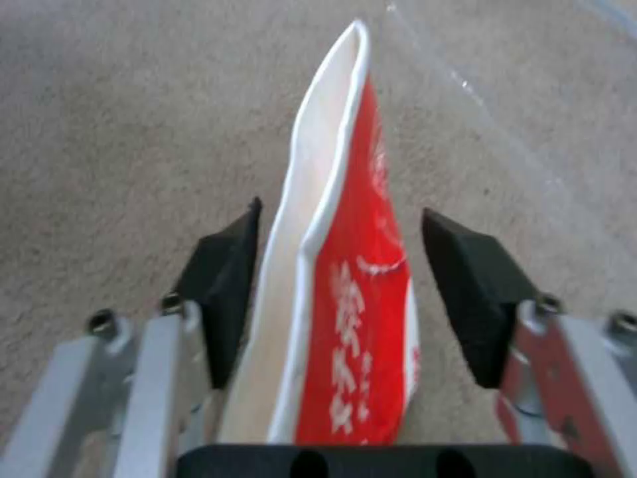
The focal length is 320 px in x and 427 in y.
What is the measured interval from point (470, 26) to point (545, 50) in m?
0.083

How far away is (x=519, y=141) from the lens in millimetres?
253

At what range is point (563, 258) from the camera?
205mm

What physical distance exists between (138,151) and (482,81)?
276mm

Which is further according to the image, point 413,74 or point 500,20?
point 500,20

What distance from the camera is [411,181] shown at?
0.221 metres

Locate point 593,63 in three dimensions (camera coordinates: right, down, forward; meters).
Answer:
(0.291, -0.139, 0.342)

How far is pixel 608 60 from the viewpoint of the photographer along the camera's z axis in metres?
0.356

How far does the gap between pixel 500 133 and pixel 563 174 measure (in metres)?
0.050

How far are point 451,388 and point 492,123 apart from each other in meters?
0.171

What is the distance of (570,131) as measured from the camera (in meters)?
0.268

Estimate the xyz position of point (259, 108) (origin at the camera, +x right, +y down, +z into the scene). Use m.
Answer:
(-0.045, -0.071, 0.238)

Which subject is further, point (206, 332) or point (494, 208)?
point (494, 208)

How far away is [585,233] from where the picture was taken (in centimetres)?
21.5

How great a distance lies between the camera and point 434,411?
0.162 metres

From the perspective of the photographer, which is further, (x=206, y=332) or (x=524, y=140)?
(x=524, y=140)

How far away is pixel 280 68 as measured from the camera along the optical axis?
0.258 metres
